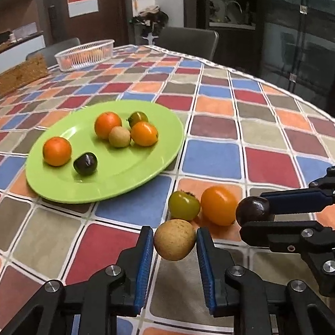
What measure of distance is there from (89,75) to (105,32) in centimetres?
190.1

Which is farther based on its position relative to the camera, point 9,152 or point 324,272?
point 9,152

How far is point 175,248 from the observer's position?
11.4 centimetres

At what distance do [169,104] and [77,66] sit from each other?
571 millimetres

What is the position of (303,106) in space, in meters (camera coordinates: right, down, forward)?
(0.299, -0.141, 0.370)

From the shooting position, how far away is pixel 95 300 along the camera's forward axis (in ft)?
0.197

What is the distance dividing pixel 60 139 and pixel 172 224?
0.642 ft

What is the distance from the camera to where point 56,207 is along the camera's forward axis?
0.659ft

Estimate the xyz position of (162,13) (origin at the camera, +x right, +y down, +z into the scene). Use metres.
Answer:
(-0.067, -1.636, 1.729)

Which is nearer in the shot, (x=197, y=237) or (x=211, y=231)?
(x=197, y=237)

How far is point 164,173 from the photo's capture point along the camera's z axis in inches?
9.08

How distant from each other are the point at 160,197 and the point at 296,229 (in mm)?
135

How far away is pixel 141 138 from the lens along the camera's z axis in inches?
9.73

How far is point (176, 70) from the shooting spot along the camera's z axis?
0.542 meters

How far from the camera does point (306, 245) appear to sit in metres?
0.083

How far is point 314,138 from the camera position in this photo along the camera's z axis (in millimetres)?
280

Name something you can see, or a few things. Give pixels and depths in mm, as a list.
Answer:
- white slotted basket [85, 54]: 675 mm
- woven box [19, 73]: 629 mm
- tan round fruit [175, 239]: 115 mm
- orange fruit [218, 205]: 169 mm
- green fruit [184, 204]: 172 mm
- green plate [143, 167]: 220 mm

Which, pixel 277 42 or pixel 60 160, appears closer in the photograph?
pixel 60 160
